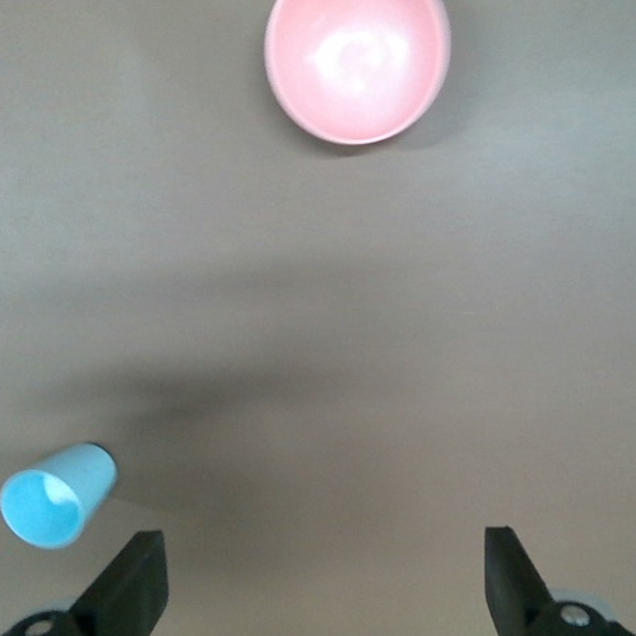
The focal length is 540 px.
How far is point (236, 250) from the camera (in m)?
0.494
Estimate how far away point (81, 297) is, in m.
0.514
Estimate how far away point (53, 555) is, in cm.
59.0
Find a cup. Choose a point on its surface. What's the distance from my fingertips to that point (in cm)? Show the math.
Where the fingertips would meet: at (328, 534), depth ≈ 16.4 cm
Cup: at (51, 499), depth ≈ 52.2 cm
Forward = object depth − fingertip depth = 52.2 − 16.4 = 35.8 cm
Right of the fingertips ≈ -29.4 cm
Down from the fingertips ≈ 9.8 cm
Distance = √(forward² + right² + down²) = √(35.8² + (-29.4)² + 9.8²) = 47.4 cm
